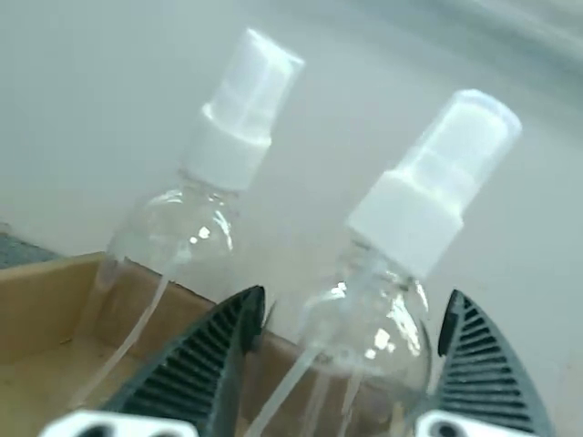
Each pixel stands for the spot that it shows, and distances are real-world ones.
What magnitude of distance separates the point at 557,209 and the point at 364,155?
134 millimetres

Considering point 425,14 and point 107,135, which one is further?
point 107,135

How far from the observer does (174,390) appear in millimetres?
86

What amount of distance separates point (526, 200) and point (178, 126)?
244mm

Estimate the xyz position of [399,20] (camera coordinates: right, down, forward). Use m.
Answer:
(0.062, -0.126, 0.262)

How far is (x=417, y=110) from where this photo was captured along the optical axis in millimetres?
273

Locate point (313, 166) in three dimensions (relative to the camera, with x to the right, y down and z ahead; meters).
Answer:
(0.008, -0.037, 0.288)

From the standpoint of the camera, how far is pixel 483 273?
11.38 inches

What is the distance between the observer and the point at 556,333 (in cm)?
29.4

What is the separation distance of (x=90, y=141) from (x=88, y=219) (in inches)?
2.30

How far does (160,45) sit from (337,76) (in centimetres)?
12.2

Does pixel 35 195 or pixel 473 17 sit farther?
pixel 35 195

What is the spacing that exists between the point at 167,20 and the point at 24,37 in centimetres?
10.3

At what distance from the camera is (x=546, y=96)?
0.262 meters

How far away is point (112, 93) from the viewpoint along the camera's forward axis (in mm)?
289

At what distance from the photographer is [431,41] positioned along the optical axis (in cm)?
26.2

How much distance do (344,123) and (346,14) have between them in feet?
0.224

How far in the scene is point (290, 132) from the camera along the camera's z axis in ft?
0.934

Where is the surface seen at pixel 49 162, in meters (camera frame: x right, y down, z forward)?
(-0.185, -0.041, 0.303)

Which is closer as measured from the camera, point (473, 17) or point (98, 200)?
point (473, 17)

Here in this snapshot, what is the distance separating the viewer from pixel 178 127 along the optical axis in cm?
29.1
